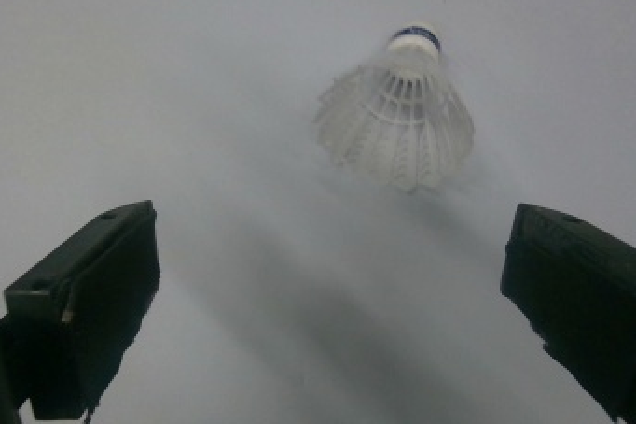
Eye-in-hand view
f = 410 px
The camera depth at the shuttlecock is 0.199 meters.
The real-world width of the shuttlecock is close to 0.067 meters.
